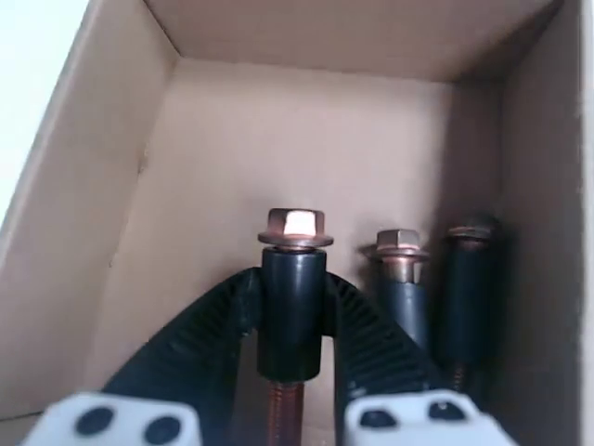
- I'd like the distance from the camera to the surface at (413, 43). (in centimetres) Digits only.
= 16.3
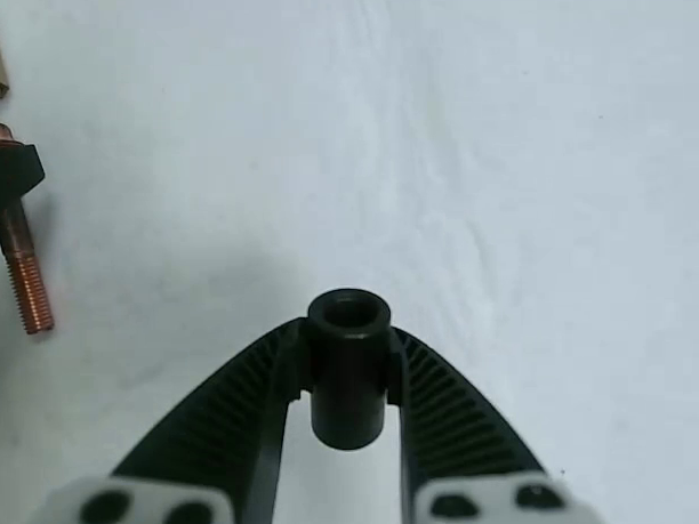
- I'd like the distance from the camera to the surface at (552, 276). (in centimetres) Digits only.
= 17.6
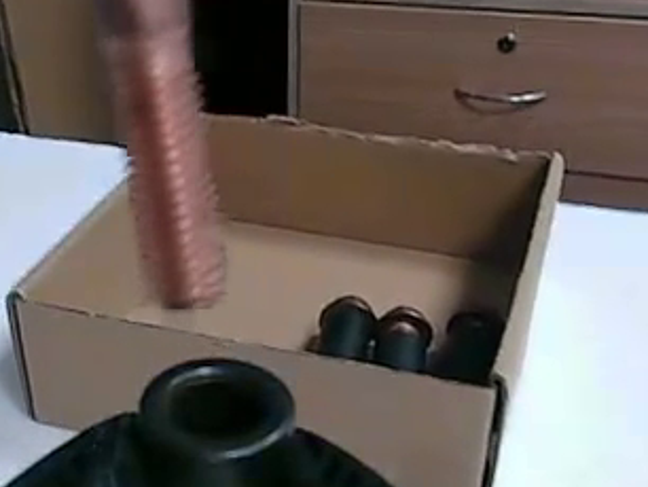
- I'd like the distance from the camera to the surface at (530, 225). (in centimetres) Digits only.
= 39.1
